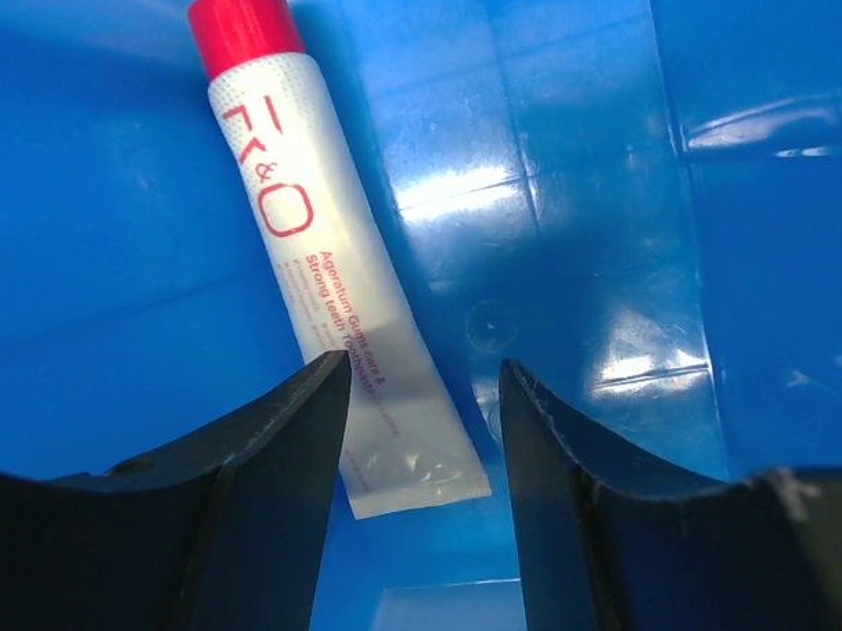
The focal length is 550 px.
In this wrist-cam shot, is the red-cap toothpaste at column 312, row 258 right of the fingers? No.
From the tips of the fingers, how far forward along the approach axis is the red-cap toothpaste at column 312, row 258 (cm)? 1.8 centimeters.
